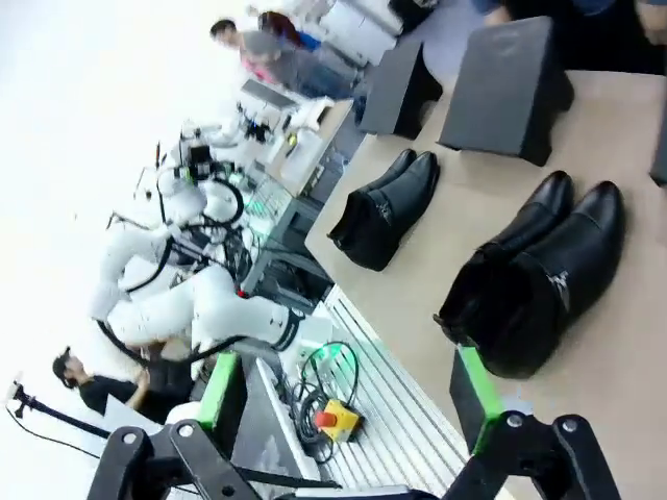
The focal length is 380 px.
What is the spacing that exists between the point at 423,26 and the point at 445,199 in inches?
143.08

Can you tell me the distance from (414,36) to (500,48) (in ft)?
11.808

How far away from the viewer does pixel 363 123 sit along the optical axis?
1.000 meters

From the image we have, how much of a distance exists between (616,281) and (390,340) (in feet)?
1.292

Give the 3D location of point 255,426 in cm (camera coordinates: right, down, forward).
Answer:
(-25.0, 54.1, 110.7)

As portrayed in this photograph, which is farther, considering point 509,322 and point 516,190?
point 516,190

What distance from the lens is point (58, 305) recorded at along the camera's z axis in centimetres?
271.3

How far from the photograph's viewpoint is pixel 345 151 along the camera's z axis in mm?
2079

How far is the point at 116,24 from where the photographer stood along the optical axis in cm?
272.0

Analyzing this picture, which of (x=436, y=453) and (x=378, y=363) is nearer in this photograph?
(x=436, y=453)

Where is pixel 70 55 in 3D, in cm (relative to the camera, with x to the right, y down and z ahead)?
(-260.1, -198.9, 267.6)

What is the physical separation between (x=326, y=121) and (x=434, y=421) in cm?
193.6

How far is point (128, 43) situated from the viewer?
112.33 inches

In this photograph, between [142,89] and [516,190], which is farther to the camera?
[142,89]

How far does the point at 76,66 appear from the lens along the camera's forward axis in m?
2.752

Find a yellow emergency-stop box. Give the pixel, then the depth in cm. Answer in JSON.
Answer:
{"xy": [334, 422], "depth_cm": 79.2}

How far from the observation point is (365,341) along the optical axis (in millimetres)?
939

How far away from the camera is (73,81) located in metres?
2.804
